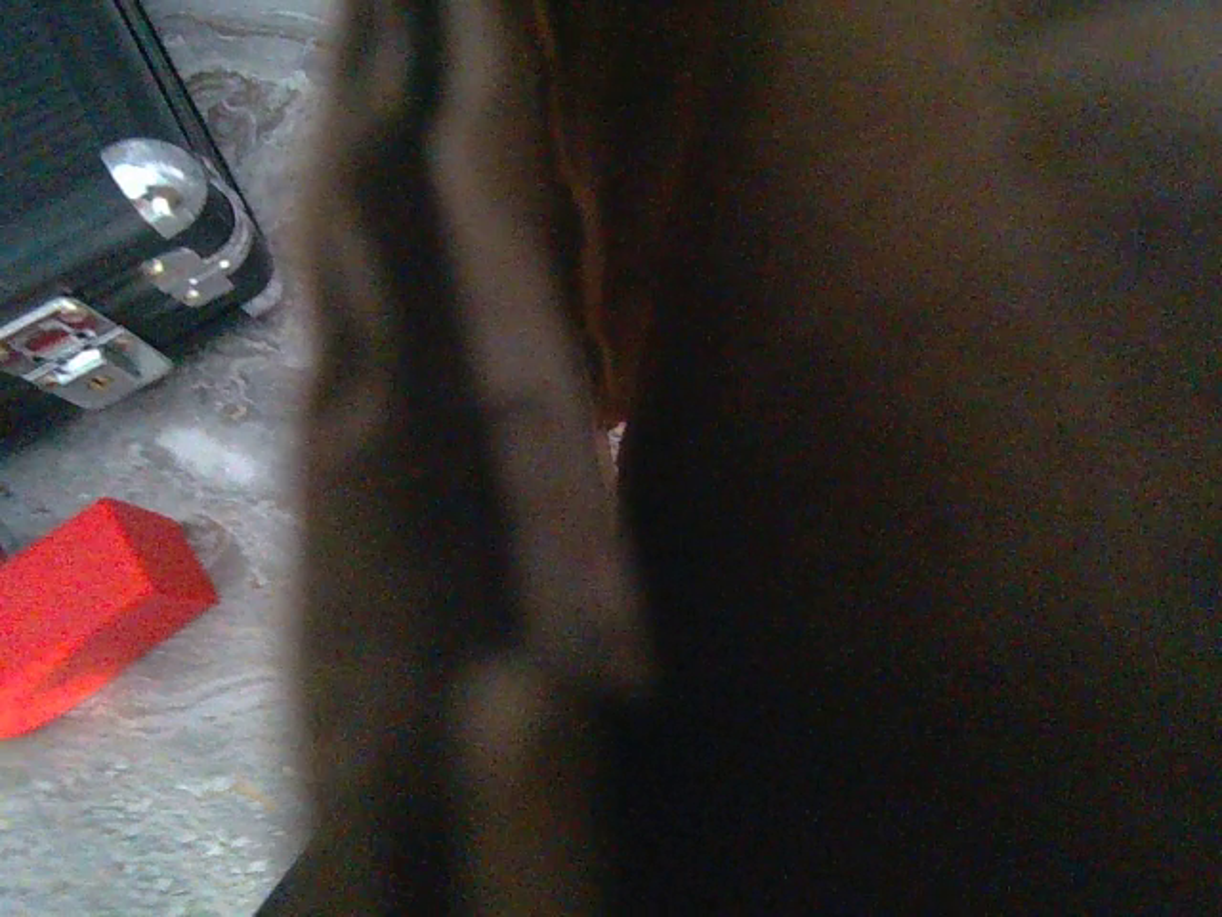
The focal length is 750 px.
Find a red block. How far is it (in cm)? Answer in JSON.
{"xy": [96, 593], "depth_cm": 17.7}
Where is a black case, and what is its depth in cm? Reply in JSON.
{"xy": [134, 243], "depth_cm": 17.4}
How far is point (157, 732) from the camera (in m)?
0.197
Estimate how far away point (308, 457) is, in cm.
21.6
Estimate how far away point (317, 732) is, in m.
0.195
